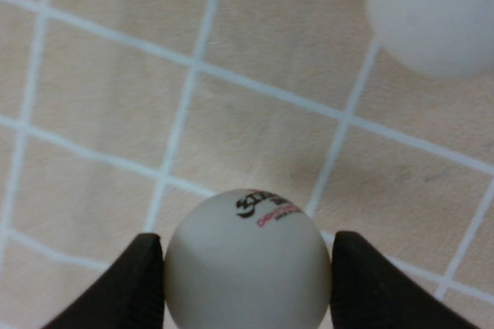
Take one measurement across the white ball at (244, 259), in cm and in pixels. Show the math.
Real size ≈ 3.6 cm
Opposite edges: (165, 259), (329, 259)
Size in pixels = 329 - 165 = 164 px
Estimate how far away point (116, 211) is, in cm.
16.4
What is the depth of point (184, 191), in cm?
16.0
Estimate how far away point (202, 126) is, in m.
0.15
